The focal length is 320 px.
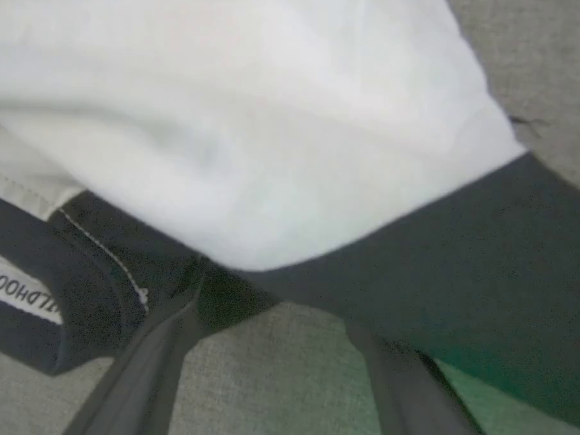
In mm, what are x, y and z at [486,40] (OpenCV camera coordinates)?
(52, -47, 84)

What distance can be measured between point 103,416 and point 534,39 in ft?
0.437

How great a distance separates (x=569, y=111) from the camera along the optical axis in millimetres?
82

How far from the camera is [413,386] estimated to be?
0.065m

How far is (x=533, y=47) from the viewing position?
0.084 m

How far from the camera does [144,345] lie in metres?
0.069

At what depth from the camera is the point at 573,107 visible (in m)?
0.082

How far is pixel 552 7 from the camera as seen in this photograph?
8.4 centimetres

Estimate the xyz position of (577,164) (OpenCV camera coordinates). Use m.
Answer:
(0.073, -0.014, 0.081)

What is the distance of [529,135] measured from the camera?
3.25 inches

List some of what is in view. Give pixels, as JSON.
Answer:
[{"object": "black sleeve", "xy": [507, 259]}]

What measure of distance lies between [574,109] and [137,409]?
12.4 cm

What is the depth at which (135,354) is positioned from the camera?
2.64 inches
